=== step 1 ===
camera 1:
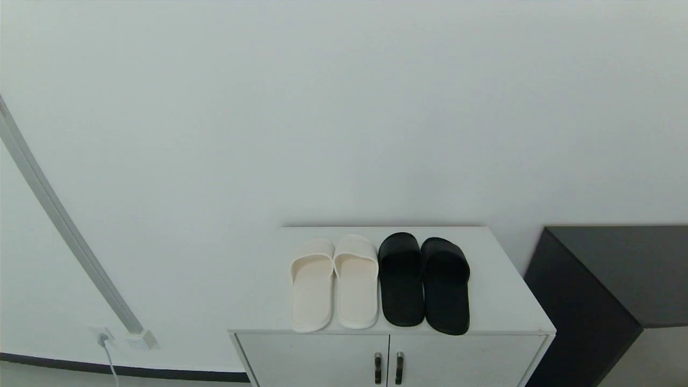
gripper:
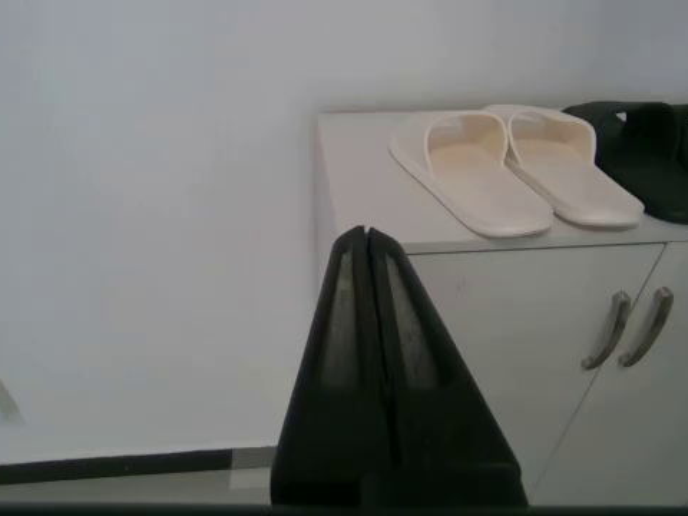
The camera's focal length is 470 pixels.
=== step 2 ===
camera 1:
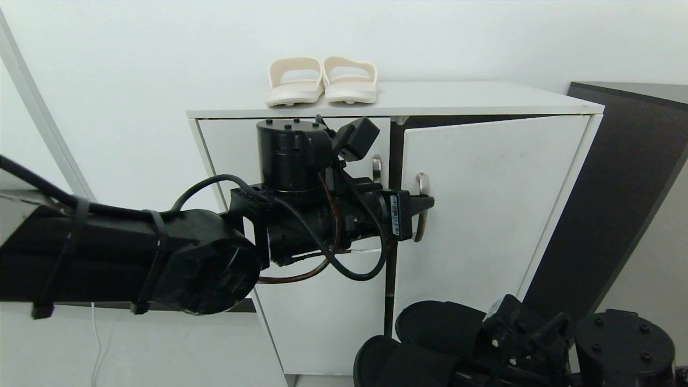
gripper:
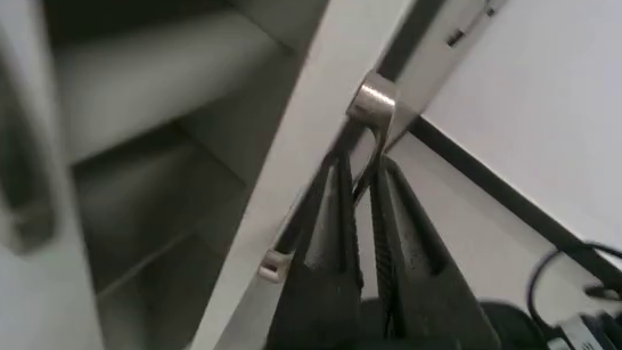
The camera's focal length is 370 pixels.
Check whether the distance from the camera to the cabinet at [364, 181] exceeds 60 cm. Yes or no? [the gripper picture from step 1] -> No.
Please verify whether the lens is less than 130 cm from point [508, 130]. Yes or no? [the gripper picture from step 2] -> Yes.
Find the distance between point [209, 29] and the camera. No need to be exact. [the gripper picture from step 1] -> 49 cm from the camera.
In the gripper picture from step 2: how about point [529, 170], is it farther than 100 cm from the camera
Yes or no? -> No.
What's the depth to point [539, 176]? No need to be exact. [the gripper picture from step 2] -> About 80 cm from the camera.
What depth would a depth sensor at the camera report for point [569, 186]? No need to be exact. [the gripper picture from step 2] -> Roughly 78 cm.
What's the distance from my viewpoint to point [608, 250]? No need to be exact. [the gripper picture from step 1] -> Its depth is about 36 cm.
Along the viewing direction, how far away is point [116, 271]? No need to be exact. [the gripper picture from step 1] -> Depth: 64 cm.
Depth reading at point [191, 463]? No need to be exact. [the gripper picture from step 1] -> I'd estimate 90 cm.
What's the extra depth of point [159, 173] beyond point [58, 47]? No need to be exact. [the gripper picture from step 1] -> Point [159, 173] is farther by 9 cm.
